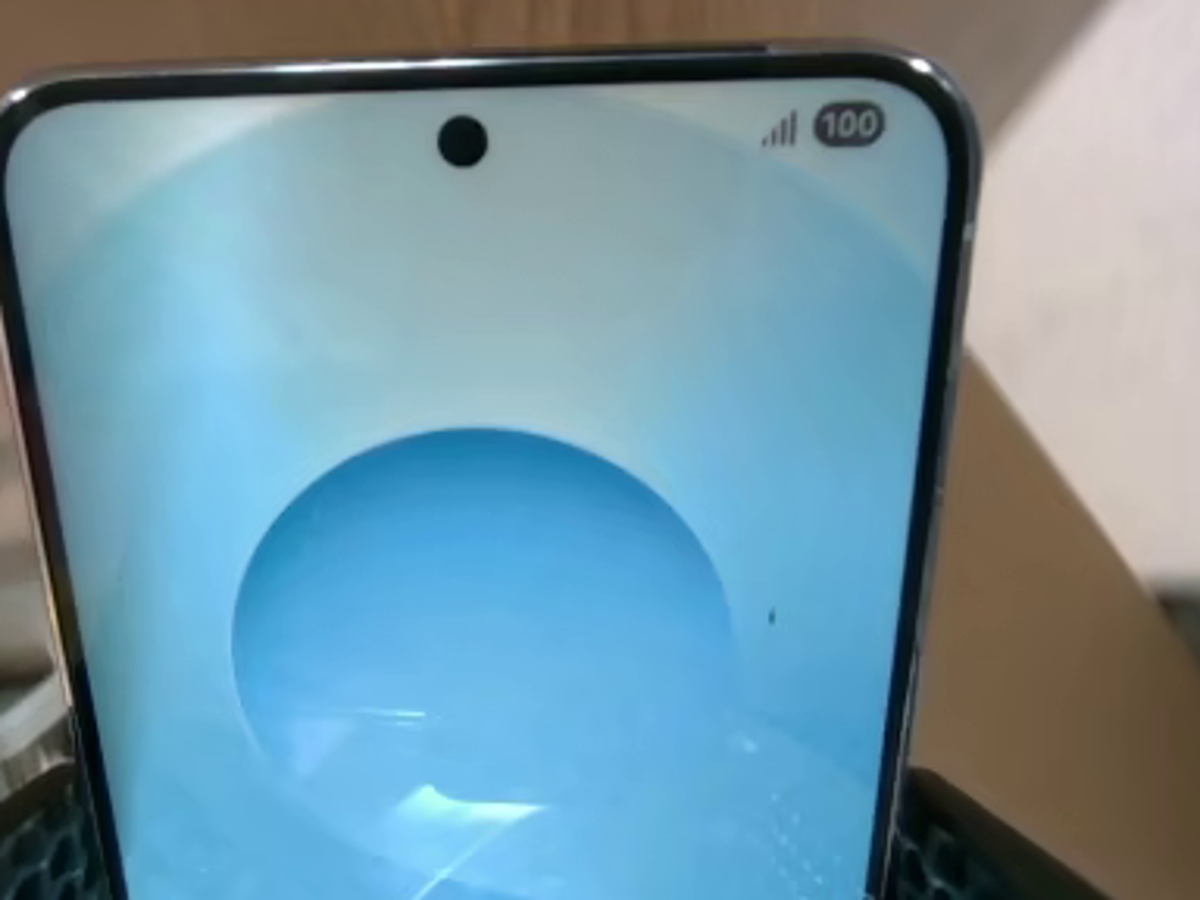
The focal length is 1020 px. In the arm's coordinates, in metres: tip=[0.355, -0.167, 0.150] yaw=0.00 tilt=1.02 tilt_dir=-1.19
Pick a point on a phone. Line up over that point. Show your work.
Phone: at (482, 326)
Going straight down, the gripper lands at: (470, 829)
Offset right in the image ≈ 0.021 m
Offset up in the image ≈ 0.030 m
Image right, in the arm's axes = (cos(yaw), sin(yaw)) = (cos(0.00), sin(0.00)) = (1.000, 0.000)
Image up, in the arm's axes = (-sin(yaw), cos(yaw)) = (0.000, 1.000)
Move = offset right × image right + offset up × image up = 0.021 × (1.000, 0.000) + 0.030 × (0.000, 1.000) = (0.021, 0.030) m
Target = tip + move = (0.355, -0.167) + (0.021, 0.030) = (0.376, -0.137) m
Length of the move = √(0.021² + 0.030²) = 0.037 m
Already lined up (within 0.02 m)? 0.037 ≥ 0.02, so no
